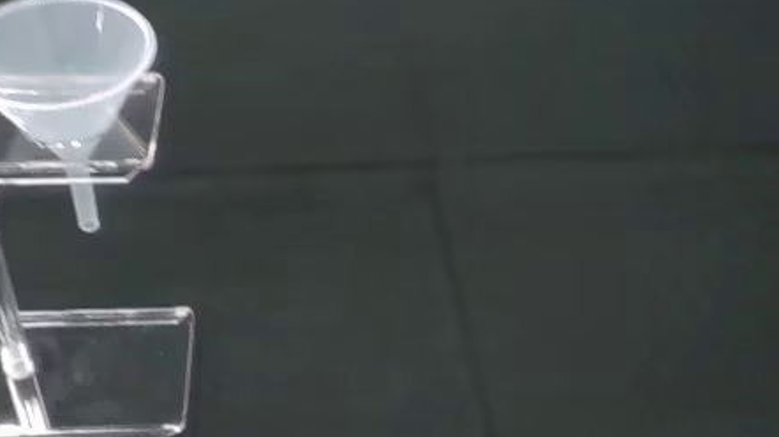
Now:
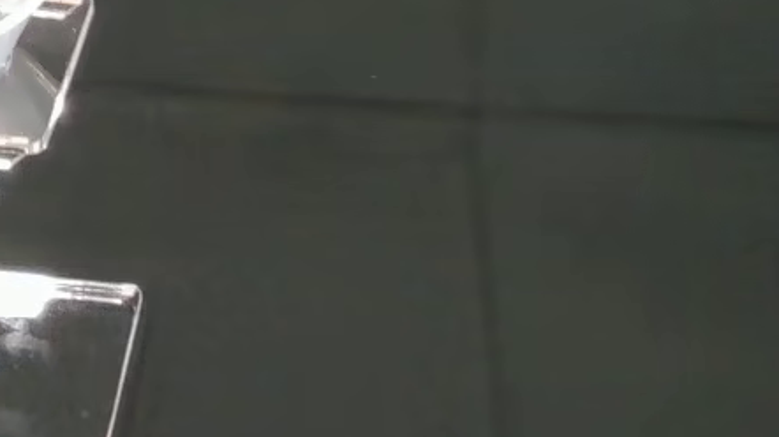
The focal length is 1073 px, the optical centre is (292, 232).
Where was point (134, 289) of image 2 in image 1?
[187, 311]
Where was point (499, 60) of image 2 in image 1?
[442, 128]
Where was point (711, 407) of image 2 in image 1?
[632, 349]
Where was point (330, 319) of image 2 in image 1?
[338, 318]
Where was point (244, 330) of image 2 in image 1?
[274, 332]
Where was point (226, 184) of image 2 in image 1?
[244, 233]
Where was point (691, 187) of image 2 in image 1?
[599, 202]
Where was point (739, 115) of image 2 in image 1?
[629, 149]
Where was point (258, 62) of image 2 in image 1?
[255, 146]
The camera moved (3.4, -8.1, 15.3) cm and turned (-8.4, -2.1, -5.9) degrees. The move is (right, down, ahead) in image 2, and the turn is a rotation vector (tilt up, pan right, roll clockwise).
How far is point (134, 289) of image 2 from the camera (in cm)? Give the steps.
Match in image 1: (187, 311)
Lens distortion: small
Corrected for the turn = (187, 311) rotated by (8.4, 2.1, 5.9) degrees = (227, 144)
Disparity in y = 144 - 289 = -145 px
Pixels from centre = 144 - 232 = -88 px
Depth = (focal length · move down - pixels from centre · move ahead) / disparity = (1073 · (-8.1) - (-88) · 15.3) / (-145) = (-8691.3 - (-1346.4)) / (-145) = -7344.9 / (-145) = 50.7 cm
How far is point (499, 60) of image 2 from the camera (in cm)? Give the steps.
Match in image 1: (442, 128)
Lens distortion: small
Corrected for the turn = (442, 128) rotated by (8.4, 2.1, 5.9) degrees = (505, -16)
Disparity in y = -16 - 60 = -76 px
Pixels from centre = -16 - 232 = -248 px
Depth = (focal length · move down - pixels from centre · move ahead) / disparity = (1073 · (-8.1) - (-248) · 15.3) / (-76) = (-8691.3 - (-3794.4)) / (-76) = -4896.9 / (-76) = 64.4 cm
